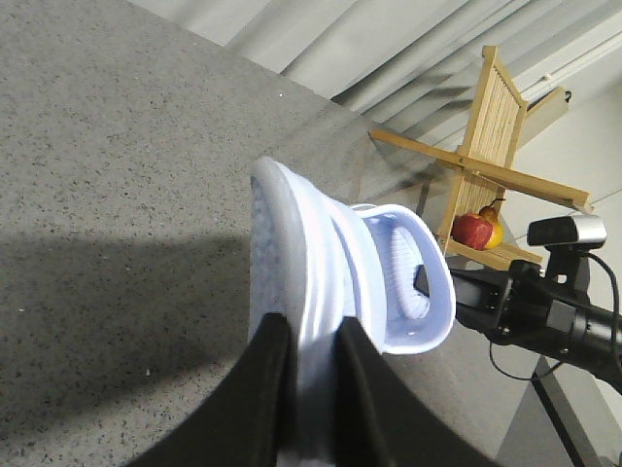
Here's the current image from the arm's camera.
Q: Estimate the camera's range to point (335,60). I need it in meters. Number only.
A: 0.783
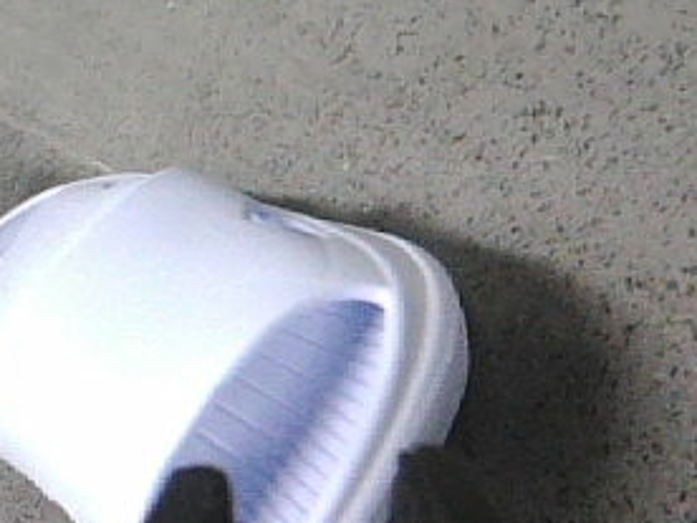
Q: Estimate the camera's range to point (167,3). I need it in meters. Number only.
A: 0.577
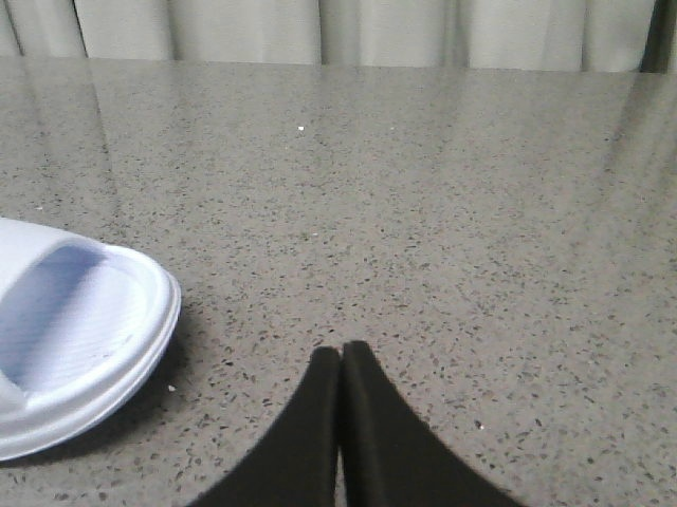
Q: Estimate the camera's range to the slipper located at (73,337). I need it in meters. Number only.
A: 0.184
